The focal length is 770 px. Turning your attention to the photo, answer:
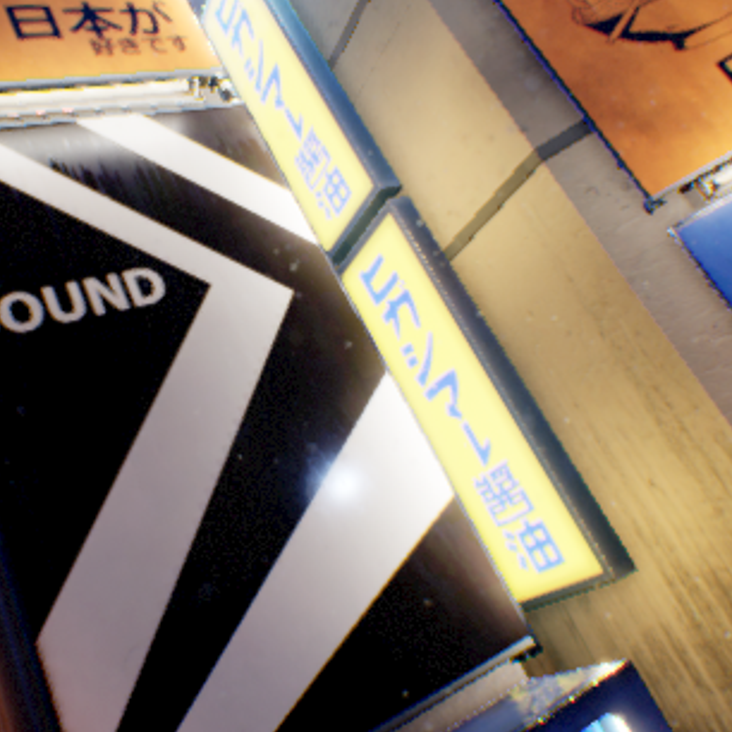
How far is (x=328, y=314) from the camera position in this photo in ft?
17.3

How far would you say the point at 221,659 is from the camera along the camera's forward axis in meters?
3.97

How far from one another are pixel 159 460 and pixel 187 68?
10.8 feet

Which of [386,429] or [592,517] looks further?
[592,517]

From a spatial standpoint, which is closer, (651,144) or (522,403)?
(651,144)

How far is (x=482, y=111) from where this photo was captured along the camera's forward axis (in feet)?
25.8

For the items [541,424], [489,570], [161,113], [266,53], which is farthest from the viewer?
[266,53]

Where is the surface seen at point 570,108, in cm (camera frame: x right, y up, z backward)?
(191, 250, -749)

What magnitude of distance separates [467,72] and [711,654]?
593 cm

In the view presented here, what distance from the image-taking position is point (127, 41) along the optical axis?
565 centimetres

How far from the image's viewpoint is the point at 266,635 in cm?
413

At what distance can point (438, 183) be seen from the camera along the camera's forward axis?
861 centimetres

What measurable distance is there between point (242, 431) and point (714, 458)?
14.3ft

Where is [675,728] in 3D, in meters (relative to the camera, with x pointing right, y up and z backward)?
(2.88, -3.43, -8.14)

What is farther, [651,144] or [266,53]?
[266,53]

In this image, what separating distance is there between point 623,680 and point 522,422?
4189mm

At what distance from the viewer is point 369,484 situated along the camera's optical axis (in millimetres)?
4819

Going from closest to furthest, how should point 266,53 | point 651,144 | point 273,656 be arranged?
point 273,656
point 651,144
point 266,53

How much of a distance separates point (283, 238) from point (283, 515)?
6.63 feet

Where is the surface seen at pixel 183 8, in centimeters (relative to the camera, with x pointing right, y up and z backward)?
(-156, 303, -610)

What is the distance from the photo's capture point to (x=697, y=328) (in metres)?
6.97

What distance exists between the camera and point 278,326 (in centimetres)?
505

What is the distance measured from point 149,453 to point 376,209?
5817 millimetres
